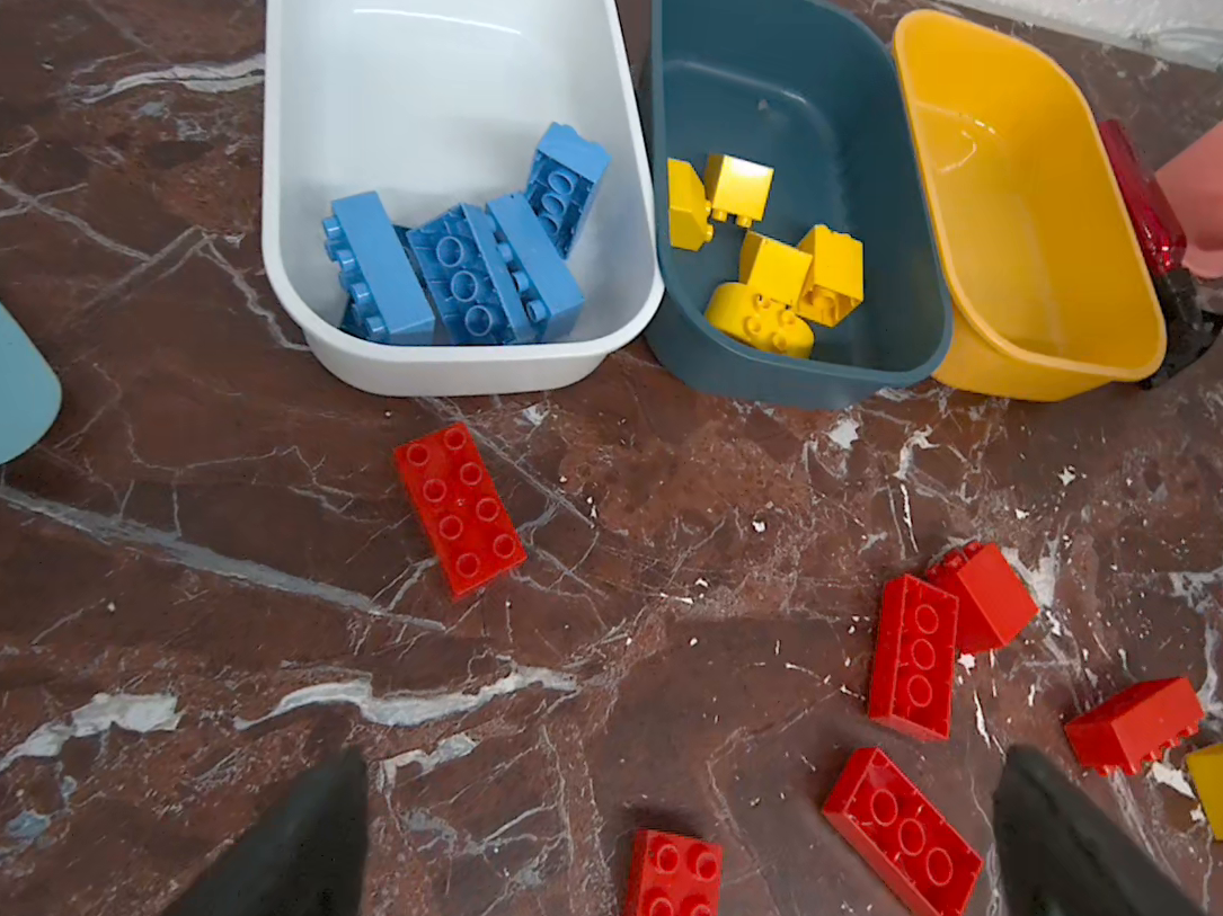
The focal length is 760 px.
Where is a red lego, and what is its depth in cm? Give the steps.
Pixel: (876, 808)
Opposite edges: (875, 869), (937, 812)
Apparent size = sqrt((937 - 875)^2 + (869 - 812)^2) = 84 px
True size ≈ 3.8 cm
Distance from the camera = focal length * true size / apparent size = 760 * 3.8 / 84 = 34.4 cm
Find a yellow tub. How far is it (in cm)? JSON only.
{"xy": [1048, 277], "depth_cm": 52.9}
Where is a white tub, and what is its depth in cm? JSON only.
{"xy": [440, 38], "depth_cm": 43.1}
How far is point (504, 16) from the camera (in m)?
0.438
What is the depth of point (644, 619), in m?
0.343
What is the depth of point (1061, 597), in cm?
42.9
